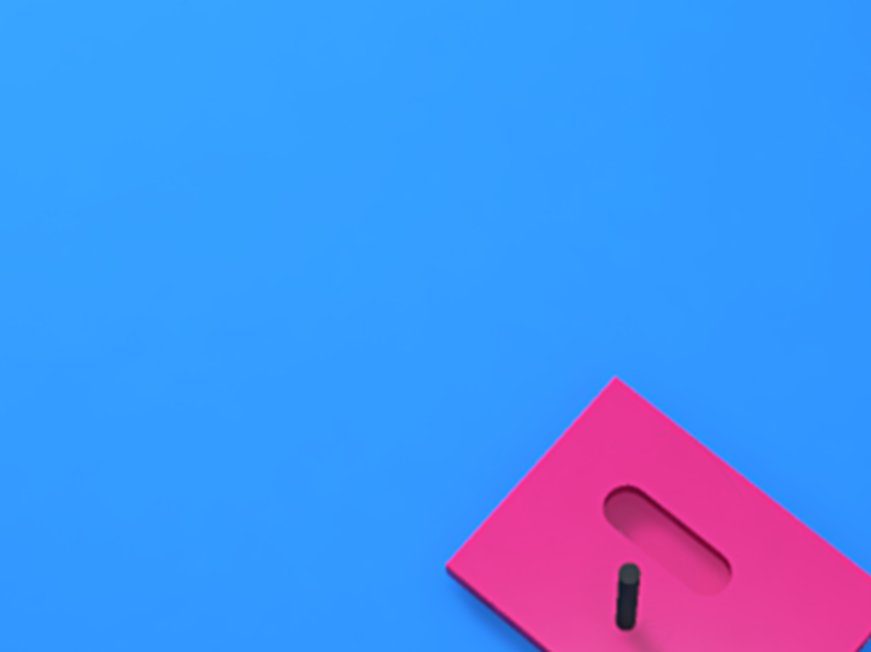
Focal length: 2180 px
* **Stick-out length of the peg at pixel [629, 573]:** 2.1 in
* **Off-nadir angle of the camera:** 23 degrees
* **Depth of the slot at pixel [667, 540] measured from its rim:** 0.3 in
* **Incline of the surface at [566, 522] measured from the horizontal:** 0 degrees
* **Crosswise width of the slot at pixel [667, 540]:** 0.6 in
